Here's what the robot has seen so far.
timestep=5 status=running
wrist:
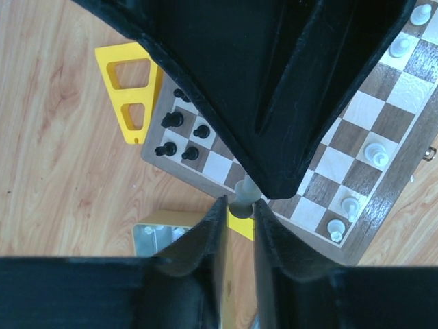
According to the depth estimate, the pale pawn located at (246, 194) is 13.5 cm from the camera.
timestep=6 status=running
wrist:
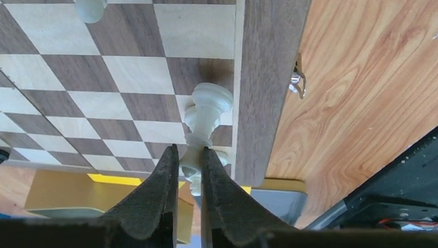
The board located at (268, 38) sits 13.3 cm from the camera.
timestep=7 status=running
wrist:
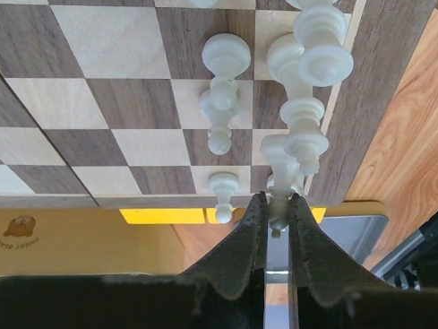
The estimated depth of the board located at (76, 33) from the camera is 12.8 cm.
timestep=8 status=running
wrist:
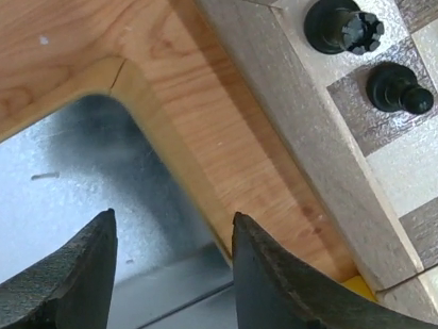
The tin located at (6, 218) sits 18.7 cm from the camera.
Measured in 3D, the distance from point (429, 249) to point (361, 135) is 5.8 cm.
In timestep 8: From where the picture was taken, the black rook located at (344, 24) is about 12.7 cm away.
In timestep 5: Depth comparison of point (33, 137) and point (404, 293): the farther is point (33, 137).
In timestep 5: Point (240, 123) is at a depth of 8.8 cm.
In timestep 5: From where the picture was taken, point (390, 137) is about 27.6 cm away.
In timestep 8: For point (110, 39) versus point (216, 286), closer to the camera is point (110, 39).
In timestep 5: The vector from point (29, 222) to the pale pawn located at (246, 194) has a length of 51.4 cm.
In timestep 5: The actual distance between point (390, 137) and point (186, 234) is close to 25.8 cm.
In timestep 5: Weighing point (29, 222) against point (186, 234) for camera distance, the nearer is point (186, 234).
